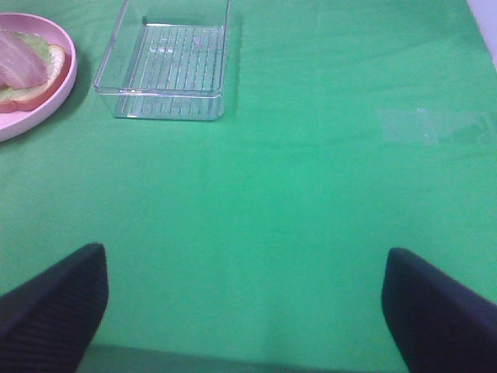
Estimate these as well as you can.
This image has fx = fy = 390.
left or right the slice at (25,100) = Left.
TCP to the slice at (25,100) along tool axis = 32.1 cm.
